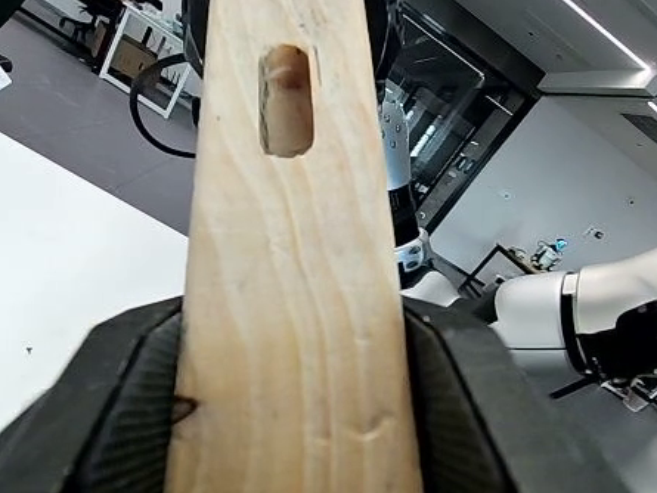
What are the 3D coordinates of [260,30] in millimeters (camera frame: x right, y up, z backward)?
(-16, 50, -106)

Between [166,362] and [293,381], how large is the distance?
21mm

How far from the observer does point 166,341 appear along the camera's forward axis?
0.07m

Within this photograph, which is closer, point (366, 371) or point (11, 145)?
point (366, 371)

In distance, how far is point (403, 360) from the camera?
7.6 cm

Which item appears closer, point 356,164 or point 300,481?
point 300,481

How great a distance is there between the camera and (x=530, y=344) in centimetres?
33.3

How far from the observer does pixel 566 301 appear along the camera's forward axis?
0.33 meters

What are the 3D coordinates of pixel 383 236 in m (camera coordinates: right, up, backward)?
(0.010, 0.002, -0.086)

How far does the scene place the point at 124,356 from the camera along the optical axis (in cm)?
6.3

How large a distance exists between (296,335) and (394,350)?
0.02 meters

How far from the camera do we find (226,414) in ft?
0.23

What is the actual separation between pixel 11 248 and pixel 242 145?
0.41 metres

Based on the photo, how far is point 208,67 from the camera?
10.0cm

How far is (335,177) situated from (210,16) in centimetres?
5.2

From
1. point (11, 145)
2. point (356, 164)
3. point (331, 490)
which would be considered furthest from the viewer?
point (11, 145)

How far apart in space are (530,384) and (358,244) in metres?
0.04

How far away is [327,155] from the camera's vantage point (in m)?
0.09

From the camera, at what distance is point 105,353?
0.06 m

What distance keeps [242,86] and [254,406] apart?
0.220ft

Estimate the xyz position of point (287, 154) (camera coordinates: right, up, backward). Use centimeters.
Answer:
(-0.9, 2.0, -9.6)

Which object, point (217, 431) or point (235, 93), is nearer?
point (217, 431)

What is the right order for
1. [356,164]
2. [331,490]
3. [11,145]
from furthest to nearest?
[11,145], [356,164], [331,490]
